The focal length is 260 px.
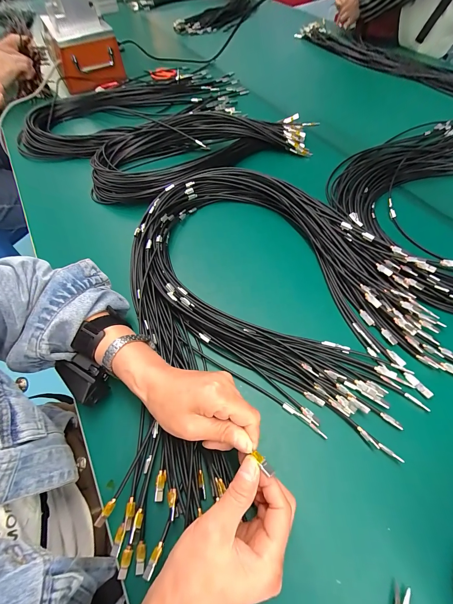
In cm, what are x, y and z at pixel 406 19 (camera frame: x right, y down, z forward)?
(54.8, -86.1, 80.6)

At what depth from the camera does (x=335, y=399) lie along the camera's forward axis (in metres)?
0.300

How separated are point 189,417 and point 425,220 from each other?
20.59 inches

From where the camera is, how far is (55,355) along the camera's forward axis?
28.5 centimetres

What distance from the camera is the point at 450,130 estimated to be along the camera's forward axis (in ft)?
1.945

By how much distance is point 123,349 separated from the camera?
27.4cm

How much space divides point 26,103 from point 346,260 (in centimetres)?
97.8

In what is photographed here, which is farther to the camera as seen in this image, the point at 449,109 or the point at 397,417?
the point at 449,109

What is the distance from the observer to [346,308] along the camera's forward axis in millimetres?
377

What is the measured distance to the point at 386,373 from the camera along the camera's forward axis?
0.315 meters

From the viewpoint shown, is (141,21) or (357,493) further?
(141,21)

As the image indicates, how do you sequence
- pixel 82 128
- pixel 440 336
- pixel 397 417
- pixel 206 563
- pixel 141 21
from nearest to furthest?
pixel 206 563 → pixel 397 417 → pixel 440 336 → pixel 82 128 → pixel 141 21

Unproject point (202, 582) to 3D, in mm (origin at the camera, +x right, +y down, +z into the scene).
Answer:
(-15, 181, 171)

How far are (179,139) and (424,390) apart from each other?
2.051ft

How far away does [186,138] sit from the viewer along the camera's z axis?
0.573 m

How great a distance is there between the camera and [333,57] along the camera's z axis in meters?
0.871

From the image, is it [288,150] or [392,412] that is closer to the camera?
[392,412]

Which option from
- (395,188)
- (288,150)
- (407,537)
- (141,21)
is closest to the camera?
(407,537)

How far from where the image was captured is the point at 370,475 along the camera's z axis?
268 mm

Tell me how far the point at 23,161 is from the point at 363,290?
77.8cm

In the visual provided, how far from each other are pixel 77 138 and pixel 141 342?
1.824ft

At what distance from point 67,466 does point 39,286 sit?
19.7 cm

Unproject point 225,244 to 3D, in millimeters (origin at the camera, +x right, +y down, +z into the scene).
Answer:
(-1, -113, 522)
